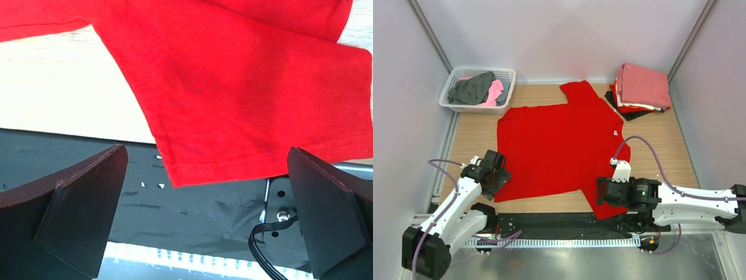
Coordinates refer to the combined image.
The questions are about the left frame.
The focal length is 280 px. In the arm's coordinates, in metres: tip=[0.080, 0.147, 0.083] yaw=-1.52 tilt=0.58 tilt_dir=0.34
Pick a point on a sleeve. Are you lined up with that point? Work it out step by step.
Sleeve: at (253, 93)
Going straight down, the gripper lands at: (224, 115)
Error right in the picture: about 0.021 m
Error up in the picture: about 0.018 m
Picture right, in the arm's axes = (cos(yaw), sin(yaw)) = (cos(-1.52), sin(-1.52)) = (0.051, -0.999)
Picture up, in the arm's axes = (-sin(yaw), cos(yaw)) = (0.999, 0.051)
Move = error right * picture right + error up * picture up = 0.021 * (0.051, -0.999) + 0.018 * (0.999, 0.051) = (0.019, -0.020) m
New position = tip + move = (0.080, 0.147) + (0.019, -0.020) = (0.099, 0.127) m
Distance to move = sqrt(0.019^2 + (-0.020)^2) = 0.028 m
Lined up (within 0.02 m)? 0.028 >= 0.02, so no
